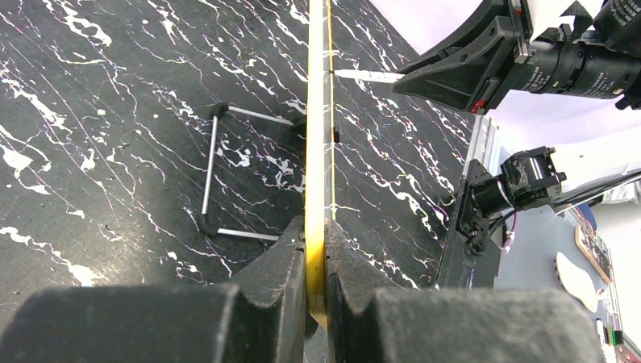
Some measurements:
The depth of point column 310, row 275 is 0.114m.
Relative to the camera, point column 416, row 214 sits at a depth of 0.538m.
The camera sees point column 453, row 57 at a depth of 0.323m.
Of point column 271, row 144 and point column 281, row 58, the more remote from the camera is point column 281, row 58.
